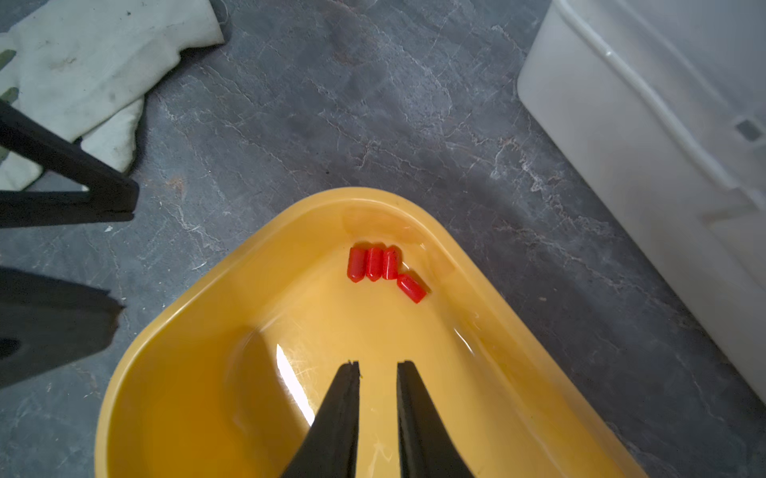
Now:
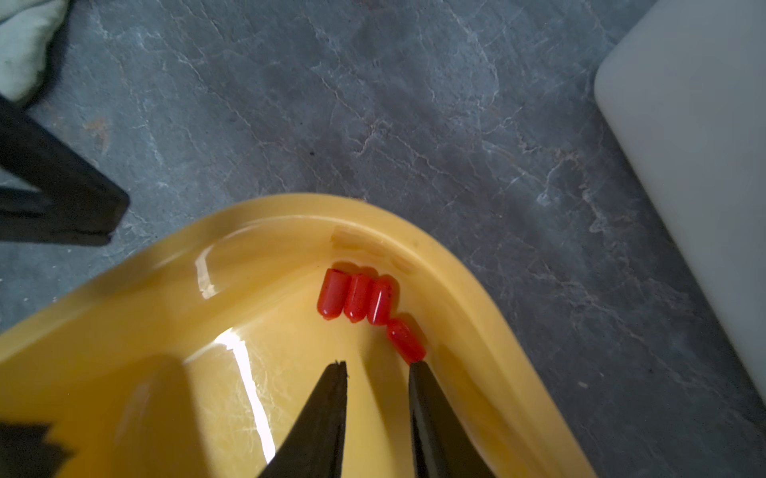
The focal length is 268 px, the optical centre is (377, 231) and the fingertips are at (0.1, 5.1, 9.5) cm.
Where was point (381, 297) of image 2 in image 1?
[390, 260]
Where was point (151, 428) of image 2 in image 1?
[245, 377]
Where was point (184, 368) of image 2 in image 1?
[261, 334]
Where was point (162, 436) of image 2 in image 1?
[253, 382]
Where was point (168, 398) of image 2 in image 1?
[254, 355]
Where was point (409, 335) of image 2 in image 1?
[413, 283]
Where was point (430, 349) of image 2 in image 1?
[430, 291]
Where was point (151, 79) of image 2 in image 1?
[208, 142]
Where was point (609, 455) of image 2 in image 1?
[569, 345]
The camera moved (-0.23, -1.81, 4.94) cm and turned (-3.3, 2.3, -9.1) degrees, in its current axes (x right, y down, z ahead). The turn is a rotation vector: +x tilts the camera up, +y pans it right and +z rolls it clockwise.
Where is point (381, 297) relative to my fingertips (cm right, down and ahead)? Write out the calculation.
Same point in image 1: (390, 260)
Lens distortion: small
Without the rotation = (390, 260) rotated by (3.3, -2.3, 9.1) degrees = (376, 245)
Disparity in y = 245 − 297 = -52 px
Pixels from centre = 245 − 231 = 14 px
Depth = (focal length × move down − pixels from centre × move ahead) ÷ disparity = (268 × (-1.81) − 14 × 4.94) ÷ (-52) = (-485.08 − 69.16) ÷ (-52) = -554.24 ÷ (-52) = 10.7 cm
Right of the camera = (x − centre x) × depth ÷ focal length = (381 − 377) × 10.7 ÷ 268 = 0.2 cm
Down from the camera = (y − centre y) × depth ÷ focal length = (297 − 231) × 10.7 ÷ 268 = 2.6 cm
Offset = (right, down, depth) − fingertips = (0.2, 2.6, 10.7) − (0.1, 5.1, 9.5) = (0.1, -2.5, 1.2) cm
Would the fingertips close on that exact spot? no
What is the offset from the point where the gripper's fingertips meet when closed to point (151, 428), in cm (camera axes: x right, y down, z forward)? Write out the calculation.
Same point in image 1: (245, 377)
Lens distortion: small
Without the rotation = (245, 377) rotated by (3.3, -2.3, 9.1) degrees = (215, 337)
Disparity in y = 337 − 428 = -91 px
Pixels from centre = 337 − 231 = 106 px
Depth = (focal length × move down − pixels from centre × move ahead) ÷ disparity = (268 × (-1.81) − 106 × 4.94) ÷ (-91) = (-485.08 − 523.64) ÷ (-91) = -1008.72 ÷ (-91) = 11.1 cm
Right of the camera ≈ -9.4 cm
Down from the camera ≈ 7.6 cm
Offset = (right, down, depth) − fingertips = (-9.4, 7.6, 11.1) − (0.1, 5.1, 9.5) = (-9.5, 2.5, 1.6) cm
Would the fingertips close on that exact spot? no
